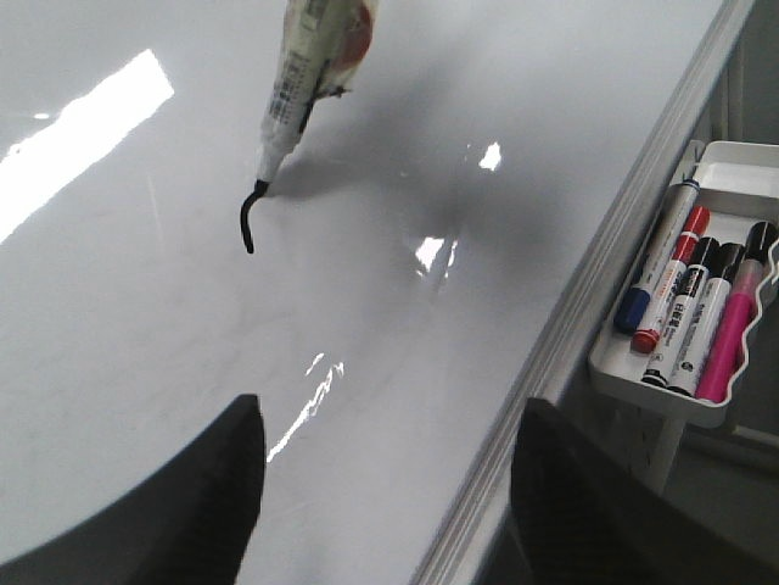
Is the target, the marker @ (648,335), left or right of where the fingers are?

right

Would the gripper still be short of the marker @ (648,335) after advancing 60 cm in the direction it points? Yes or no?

no

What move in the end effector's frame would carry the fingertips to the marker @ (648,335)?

right: 18.2 cm; down: 11.7 cm; forward: 27.3 cm

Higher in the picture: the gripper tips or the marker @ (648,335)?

the marker @ (648,335)

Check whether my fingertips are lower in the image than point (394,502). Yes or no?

no

